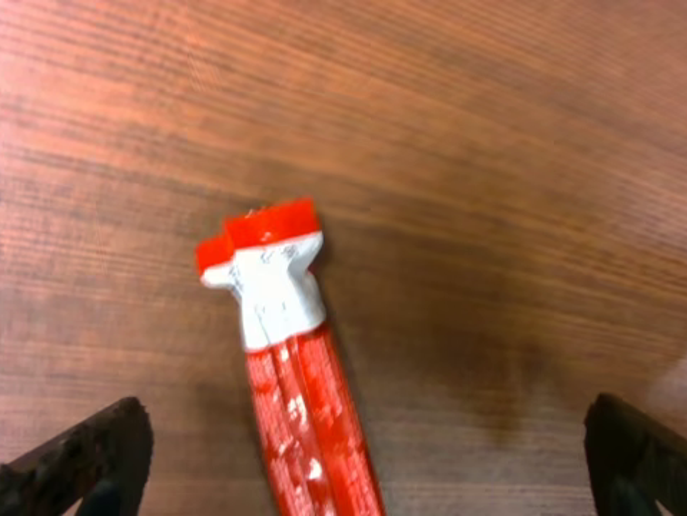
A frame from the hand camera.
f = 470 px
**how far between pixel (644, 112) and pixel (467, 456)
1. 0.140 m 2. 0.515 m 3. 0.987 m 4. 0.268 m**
1.

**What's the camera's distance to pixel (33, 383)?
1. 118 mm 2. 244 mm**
1.

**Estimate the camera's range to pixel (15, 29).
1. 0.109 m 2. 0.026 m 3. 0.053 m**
1.

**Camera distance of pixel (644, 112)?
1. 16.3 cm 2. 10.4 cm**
1.

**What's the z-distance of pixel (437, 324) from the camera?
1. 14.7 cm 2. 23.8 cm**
1.

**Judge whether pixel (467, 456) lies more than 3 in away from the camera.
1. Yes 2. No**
1.

